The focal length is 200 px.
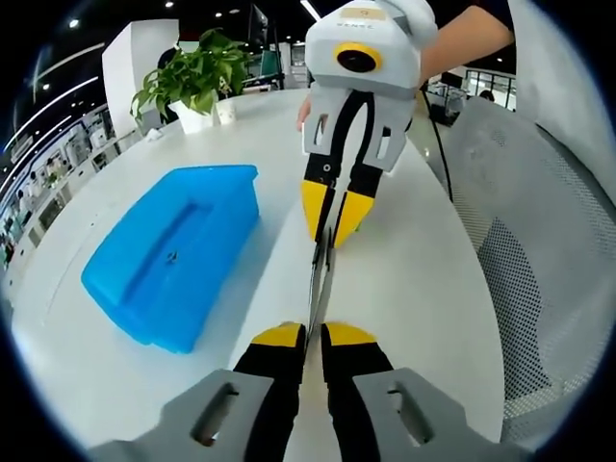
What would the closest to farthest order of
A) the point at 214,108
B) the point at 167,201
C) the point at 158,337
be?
the point at 158,337, the point at 167,201, the point at 214,108

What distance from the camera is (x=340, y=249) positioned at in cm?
16.9

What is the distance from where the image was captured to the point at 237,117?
59.6cm

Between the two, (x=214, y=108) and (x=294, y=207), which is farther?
(x=214, y=108)

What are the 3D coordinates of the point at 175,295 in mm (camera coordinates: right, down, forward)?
(-76, 36, 91)

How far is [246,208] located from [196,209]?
9.0 cm

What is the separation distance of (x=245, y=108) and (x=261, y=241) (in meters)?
0.84

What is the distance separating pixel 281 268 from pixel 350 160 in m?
0.21

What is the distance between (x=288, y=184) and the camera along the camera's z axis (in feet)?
0.81

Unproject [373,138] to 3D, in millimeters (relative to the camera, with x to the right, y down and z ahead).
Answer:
(46, -68, 131)

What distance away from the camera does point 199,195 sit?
0.21 m

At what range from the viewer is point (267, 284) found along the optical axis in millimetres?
147

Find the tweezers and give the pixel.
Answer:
(320, 274)

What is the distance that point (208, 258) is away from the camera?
12.6cm

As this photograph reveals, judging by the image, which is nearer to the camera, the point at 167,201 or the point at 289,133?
the point at 167,201

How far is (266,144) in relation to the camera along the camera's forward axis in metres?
0.36

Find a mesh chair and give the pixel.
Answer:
[539, 290]

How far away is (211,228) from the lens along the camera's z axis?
0.13 m

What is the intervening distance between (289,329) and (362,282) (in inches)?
2.71
